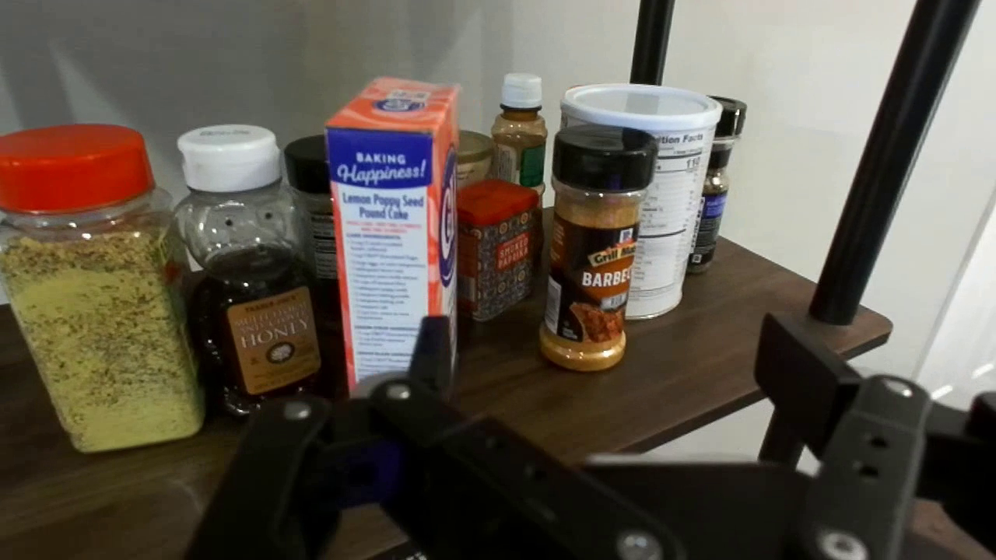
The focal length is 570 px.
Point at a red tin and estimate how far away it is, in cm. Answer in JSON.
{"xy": [499, 249], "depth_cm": 37.1}
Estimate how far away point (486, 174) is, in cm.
40.4
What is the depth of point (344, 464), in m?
0.113
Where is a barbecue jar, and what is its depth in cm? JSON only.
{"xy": [594, 256], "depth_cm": 31.0}
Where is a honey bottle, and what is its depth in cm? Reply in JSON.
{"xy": [260, 310], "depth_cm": 26.2}
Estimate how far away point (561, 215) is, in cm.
30.9
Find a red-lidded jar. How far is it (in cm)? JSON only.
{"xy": [94, 296], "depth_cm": 23.2}
